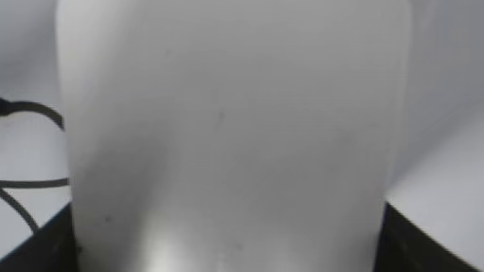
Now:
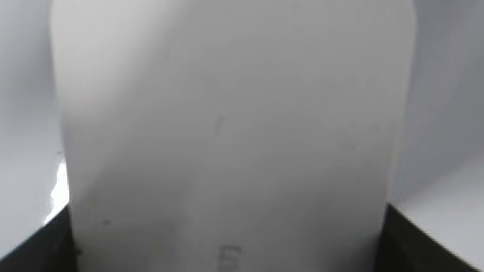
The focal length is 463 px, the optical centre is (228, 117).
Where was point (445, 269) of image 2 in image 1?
on the gripper
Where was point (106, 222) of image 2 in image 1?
moved
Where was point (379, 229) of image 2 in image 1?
on the gripper
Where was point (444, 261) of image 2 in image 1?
on the gripper
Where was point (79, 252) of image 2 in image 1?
on the gripper
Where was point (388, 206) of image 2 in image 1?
on the gripper
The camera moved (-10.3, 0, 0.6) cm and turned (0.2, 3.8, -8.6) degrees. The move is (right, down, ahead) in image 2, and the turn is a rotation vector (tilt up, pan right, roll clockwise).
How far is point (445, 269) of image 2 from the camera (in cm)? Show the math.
In image 1: it moves with the camera, so can't triangulate
Depth by eye: about 7.9 cm
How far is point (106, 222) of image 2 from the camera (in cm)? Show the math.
In image 1: it moved, so can't triangulate
Depth by eye: about 8.8 cm
